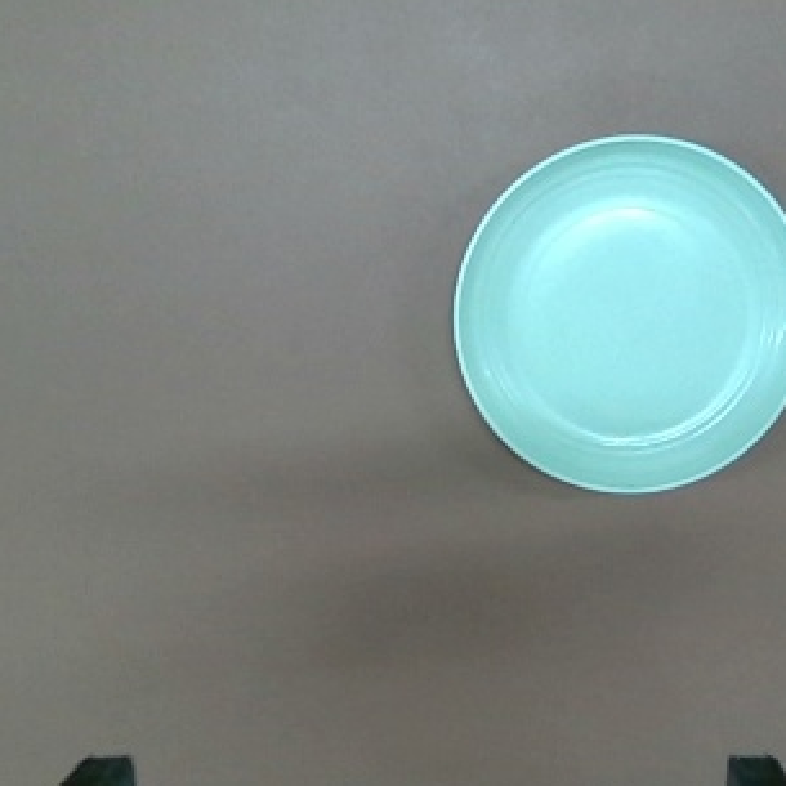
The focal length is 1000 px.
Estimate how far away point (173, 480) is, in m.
0.584
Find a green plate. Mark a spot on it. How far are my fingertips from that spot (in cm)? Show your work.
Where the fingertips would meet: pixel (434, 778), depth ≈ 16.4 cm
Green plate: pixel (635, 274), depth ≈ 56.2 cm
Ahead = object depth − fingertip depth = 56.2 − 16.4 = 39.8 cm
Right of the fingertips ≈ 8.8 cm
Down from the fingertips ≈ -13.3 cm
Distance = √(ahead² + right² + down²) = √(39.8² + 8.8² + (-13.3)²) = 42.9 cm
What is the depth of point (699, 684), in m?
0.611
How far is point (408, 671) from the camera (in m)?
0.607
